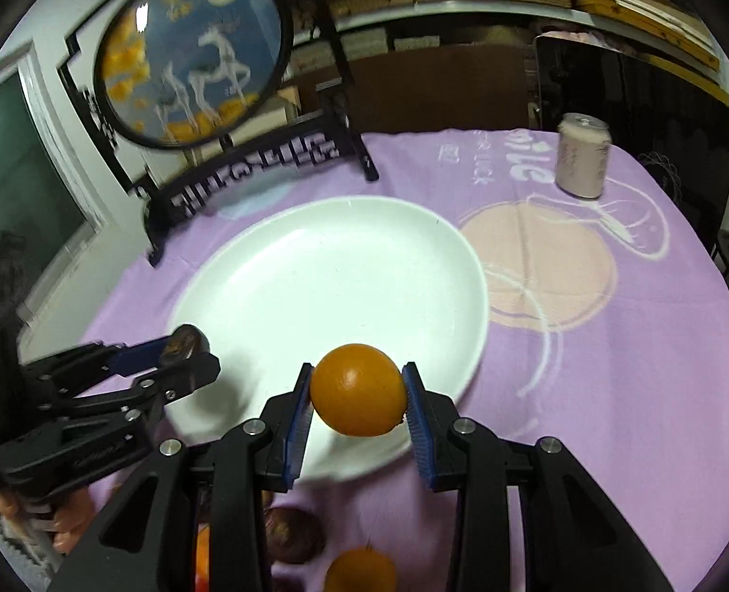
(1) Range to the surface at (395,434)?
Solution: 13.7 cm
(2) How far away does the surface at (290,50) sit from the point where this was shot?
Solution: 27.5 cm
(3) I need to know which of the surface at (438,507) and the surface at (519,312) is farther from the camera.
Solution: the surface at (519,312)
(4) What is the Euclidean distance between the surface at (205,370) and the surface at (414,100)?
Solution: 103.7 cm
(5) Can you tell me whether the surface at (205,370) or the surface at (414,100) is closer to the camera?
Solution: the surface at (205,370)
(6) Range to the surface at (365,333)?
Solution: 20.6 cm
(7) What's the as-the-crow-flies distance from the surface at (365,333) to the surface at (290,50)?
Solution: 36.7 cm
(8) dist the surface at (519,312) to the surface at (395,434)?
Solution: 12.4 cm
